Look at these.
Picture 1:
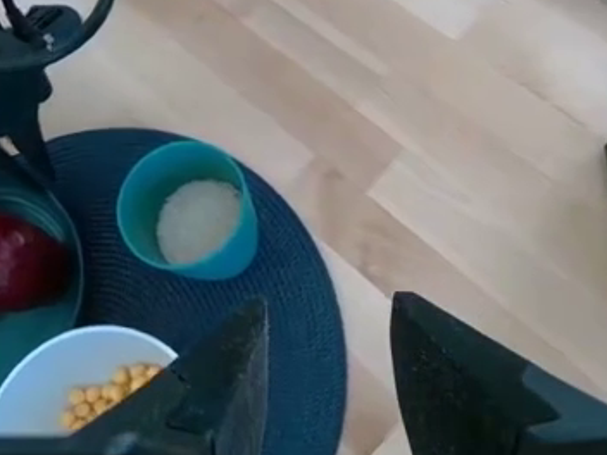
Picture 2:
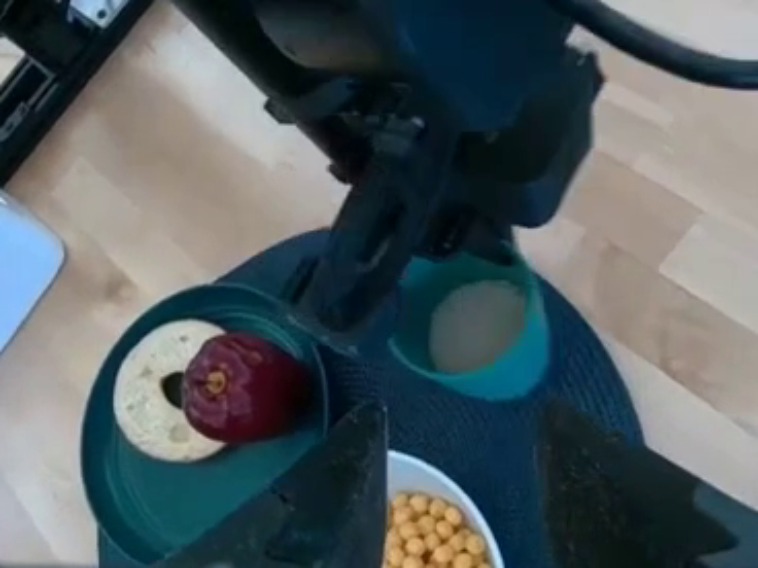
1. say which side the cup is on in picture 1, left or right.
left
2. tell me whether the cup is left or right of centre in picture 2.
right
